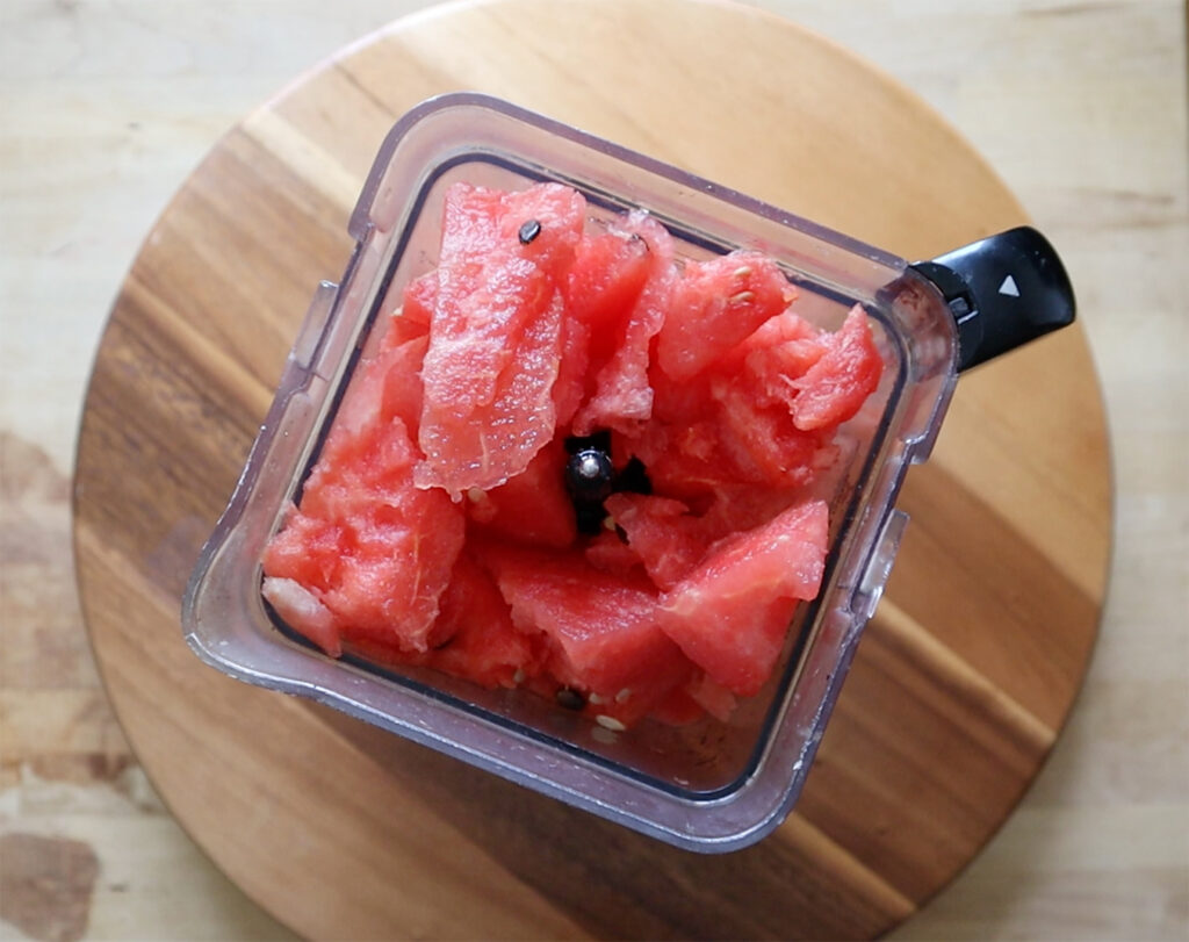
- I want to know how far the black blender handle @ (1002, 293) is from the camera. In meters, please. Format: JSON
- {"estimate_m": 0.410}
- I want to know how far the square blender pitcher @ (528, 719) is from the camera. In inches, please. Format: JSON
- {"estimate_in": 16.7}
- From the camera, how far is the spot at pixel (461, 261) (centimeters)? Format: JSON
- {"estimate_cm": 39.5}
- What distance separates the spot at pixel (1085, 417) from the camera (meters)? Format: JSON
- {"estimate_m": 0.480}
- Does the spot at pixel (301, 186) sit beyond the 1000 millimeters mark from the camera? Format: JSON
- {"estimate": false}
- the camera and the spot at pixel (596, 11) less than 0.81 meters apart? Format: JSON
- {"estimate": true}
